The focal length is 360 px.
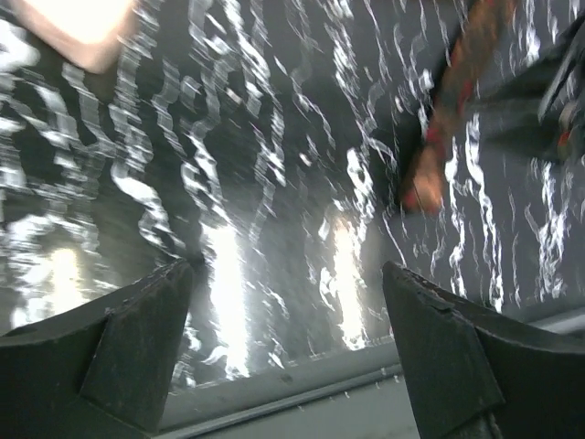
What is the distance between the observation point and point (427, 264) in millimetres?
406

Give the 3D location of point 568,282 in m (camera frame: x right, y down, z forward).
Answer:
(0.387, 0.084, 0.498)

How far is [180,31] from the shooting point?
31.3 cm

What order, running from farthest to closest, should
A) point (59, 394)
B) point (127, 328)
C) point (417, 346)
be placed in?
point (417, 346) → point (127, 328) → point (59, 394)

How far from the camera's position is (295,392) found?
343 millimetres

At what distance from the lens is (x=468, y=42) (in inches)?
17.07

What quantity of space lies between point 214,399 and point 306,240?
6.55 inches

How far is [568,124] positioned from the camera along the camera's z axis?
1.005 ft

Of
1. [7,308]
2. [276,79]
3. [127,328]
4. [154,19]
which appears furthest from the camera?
[276,79]

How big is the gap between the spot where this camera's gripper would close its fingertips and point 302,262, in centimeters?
20.0

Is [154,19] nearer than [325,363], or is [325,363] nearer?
[154,19]

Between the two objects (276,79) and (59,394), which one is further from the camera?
(276,79)

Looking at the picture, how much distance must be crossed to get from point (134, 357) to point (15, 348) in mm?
44

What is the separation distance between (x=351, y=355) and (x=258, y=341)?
103 millimetres

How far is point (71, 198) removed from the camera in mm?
278

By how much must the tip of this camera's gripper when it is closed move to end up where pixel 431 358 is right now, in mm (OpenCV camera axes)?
(42, 20, -48)

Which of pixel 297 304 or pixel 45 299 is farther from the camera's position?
pixel 297 304

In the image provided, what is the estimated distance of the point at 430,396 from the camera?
103 mm

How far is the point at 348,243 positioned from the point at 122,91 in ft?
0.82

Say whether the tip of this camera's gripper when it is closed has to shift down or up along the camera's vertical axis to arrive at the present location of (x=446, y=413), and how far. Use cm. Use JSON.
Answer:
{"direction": "down", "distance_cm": 3.1}

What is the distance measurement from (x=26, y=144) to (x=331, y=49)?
289 mm

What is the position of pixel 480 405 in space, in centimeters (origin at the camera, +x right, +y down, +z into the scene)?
(4.0, 4.0, 7.6)

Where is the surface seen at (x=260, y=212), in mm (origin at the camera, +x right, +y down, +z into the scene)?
(-31, -10, 335)

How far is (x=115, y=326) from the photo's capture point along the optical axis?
0.08 metres

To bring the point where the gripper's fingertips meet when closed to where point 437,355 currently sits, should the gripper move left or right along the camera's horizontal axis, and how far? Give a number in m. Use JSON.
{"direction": "right", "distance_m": 0.042}

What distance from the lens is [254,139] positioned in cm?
33.5

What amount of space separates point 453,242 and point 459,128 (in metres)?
0.14
